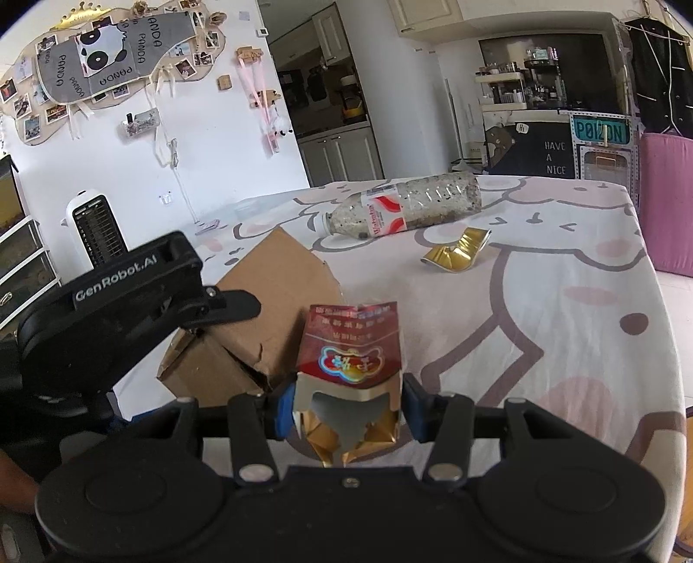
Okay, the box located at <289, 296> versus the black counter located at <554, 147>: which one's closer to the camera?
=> I'd say the box.
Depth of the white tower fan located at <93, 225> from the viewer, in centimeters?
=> Its depth is about 43.5 centimeters.
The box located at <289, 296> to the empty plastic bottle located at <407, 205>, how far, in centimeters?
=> About 24.7 centimeters.
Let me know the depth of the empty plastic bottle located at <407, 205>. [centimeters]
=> About 39.3 centimeters from the camera.
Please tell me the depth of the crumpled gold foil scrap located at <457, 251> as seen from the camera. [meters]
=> I'd say 0.293 meters.
